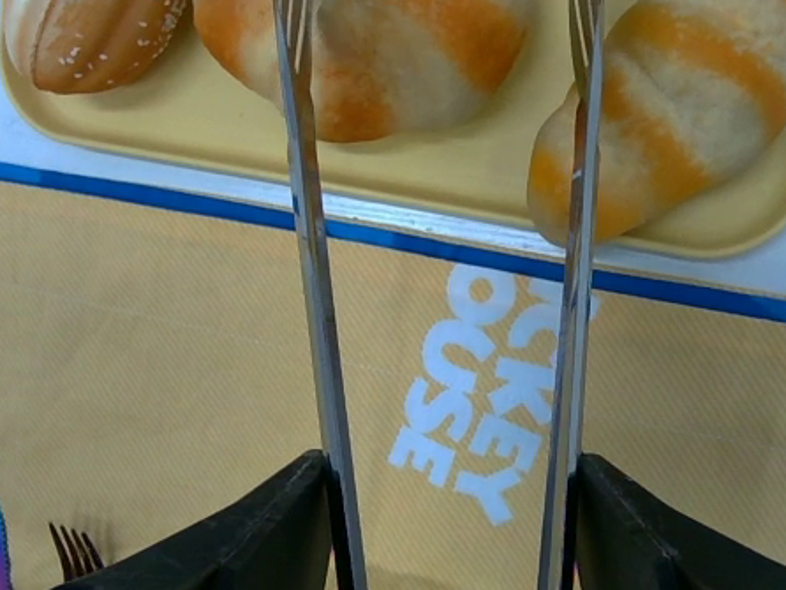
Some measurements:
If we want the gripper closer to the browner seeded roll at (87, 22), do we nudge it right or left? left
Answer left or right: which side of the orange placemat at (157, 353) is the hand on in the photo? right
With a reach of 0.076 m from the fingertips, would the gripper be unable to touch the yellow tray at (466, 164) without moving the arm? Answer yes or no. Yes.
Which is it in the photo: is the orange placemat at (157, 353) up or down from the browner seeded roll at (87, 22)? down
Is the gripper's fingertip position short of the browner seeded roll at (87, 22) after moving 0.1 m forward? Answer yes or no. Yes.
